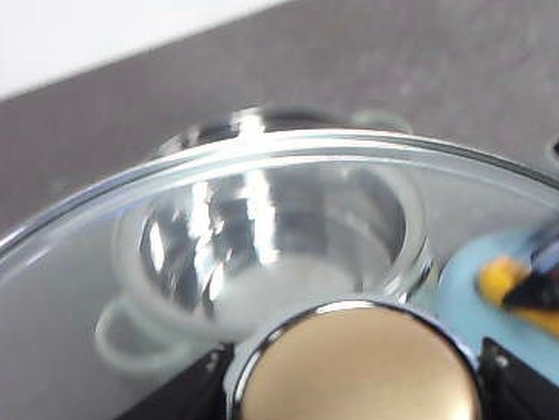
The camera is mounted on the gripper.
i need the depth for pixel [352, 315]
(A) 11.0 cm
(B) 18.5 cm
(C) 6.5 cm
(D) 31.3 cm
A
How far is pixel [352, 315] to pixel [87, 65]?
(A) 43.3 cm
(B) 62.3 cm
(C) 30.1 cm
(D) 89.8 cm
D
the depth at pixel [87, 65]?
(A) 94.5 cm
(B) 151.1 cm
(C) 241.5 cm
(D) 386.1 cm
A
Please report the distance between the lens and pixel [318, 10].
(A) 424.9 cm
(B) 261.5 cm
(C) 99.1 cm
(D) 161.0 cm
C
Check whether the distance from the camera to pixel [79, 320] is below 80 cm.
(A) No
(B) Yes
B
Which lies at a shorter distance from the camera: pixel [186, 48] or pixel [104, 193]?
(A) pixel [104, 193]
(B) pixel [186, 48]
A
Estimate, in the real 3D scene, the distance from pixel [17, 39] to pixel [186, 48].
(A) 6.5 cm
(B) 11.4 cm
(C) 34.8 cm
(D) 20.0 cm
D
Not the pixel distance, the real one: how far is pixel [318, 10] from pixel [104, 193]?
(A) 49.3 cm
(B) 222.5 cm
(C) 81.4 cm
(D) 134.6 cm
C
